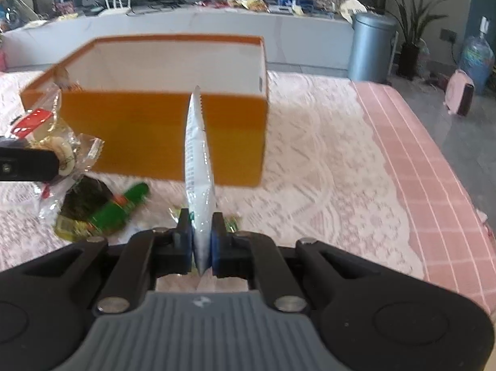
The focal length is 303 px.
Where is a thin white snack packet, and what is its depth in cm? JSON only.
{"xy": [198, 158], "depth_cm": 13.3}
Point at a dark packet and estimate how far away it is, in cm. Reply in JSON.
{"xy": [85, 198], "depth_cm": 30.7}
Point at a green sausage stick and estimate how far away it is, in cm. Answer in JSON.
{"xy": [123, 204], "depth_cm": 30.5}
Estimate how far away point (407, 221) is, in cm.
28.8
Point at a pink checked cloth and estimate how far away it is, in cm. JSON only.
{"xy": [441, 182], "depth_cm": 33.4}
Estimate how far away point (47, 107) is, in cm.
17.4
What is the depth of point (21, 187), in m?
0.35
